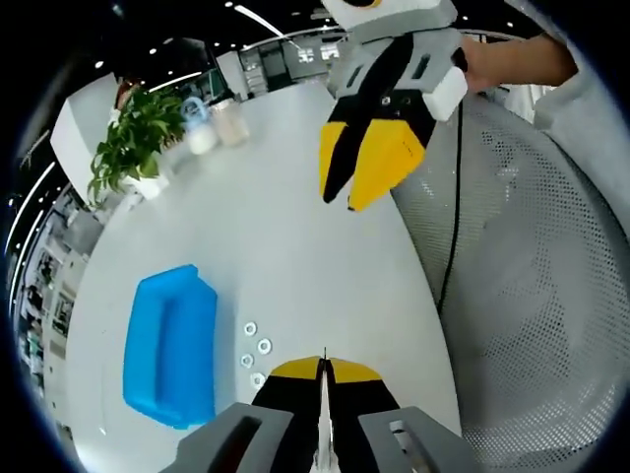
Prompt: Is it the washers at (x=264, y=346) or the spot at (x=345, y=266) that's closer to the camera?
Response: the washers at (x=264, y=346)

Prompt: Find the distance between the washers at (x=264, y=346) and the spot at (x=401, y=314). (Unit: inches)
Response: approximately 5.3 inches

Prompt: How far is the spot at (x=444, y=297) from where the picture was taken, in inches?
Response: approximately 7.3 inches

